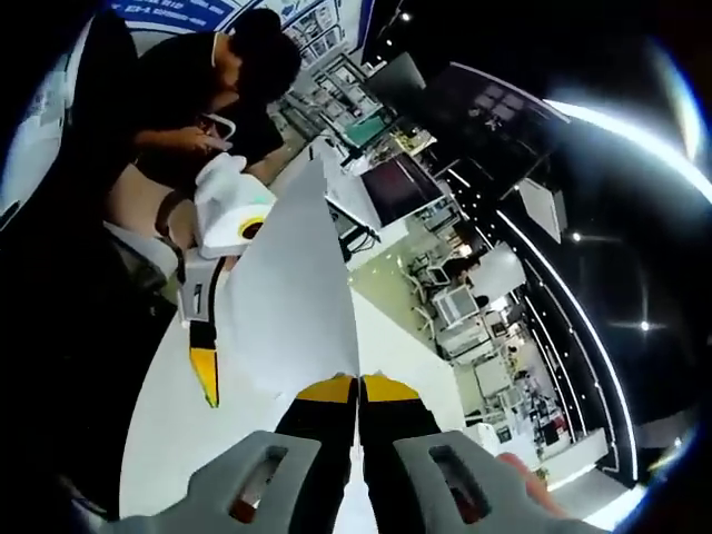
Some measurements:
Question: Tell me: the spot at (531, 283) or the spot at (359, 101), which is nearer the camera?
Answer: The spot at (359, 101).

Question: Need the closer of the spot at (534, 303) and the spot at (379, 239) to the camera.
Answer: The spot at (379, 239).

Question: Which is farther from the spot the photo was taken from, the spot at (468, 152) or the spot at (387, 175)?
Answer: The spot at (387, 175).

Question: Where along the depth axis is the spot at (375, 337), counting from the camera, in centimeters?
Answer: Approximately 67 centimeters.

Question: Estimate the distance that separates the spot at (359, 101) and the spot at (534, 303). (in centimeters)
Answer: Approximately 599 centimeters.

